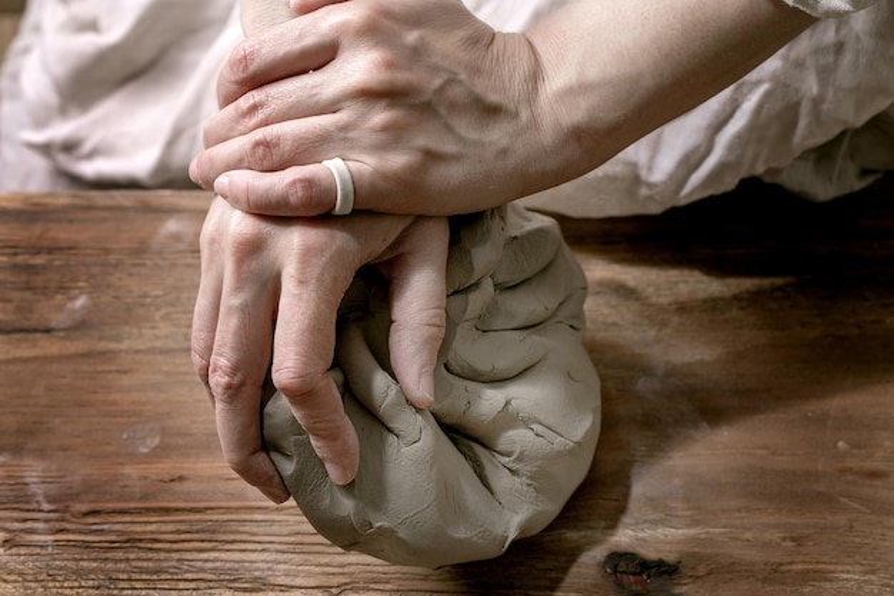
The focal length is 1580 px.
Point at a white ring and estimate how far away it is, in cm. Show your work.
Position in the image: (342, 186)
Opposite edges: (337, 157), (346, 215)
Size in pixels = √((346 - 337)² + (215 - 157)²) = 59 px
Actual size ≈ 2.1 cm
Depth = focal length × actual size / size in pixels = 1580 × 2.1 / 59 = 56.2 cm
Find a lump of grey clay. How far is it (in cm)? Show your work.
Position in the image: (476, 409)
Opposite edges: (364, 552), (567, 249)
Size in pixels = √((567 - 364)² + (552 - 249)²) = 365 px
Actual size ≈ 14.4 cm
Depth = focal length × actual size / size in pixels = 1580 × 14.4 / 365 = 62.3 cm
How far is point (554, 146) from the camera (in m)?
0.62
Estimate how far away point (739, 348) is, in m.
0.73
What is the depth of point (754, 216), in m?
0.80
